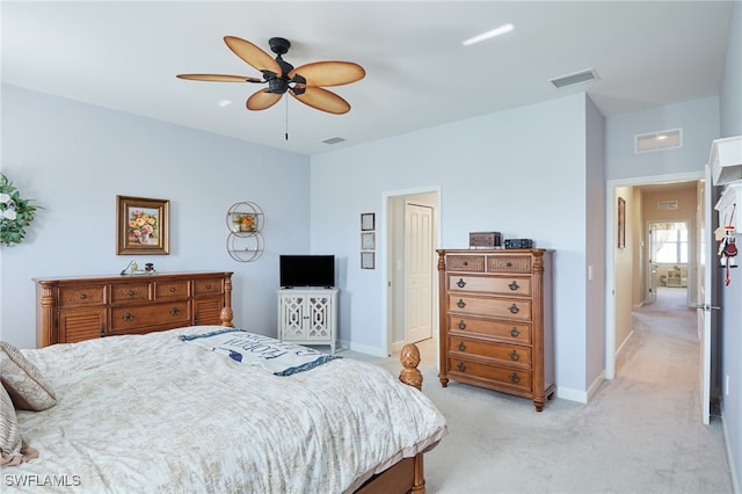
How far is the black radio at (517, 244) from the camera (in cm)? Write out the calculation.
Endpoints: (504, 243), (534, 243)
Real size ~ 28.7 cm
Apparent size = 534 - 504 = 30 px
Focal length ~ 400 px
Distance = focal length * real size / apparent size = 400 * 28.7 / 30 = 382.7 cm
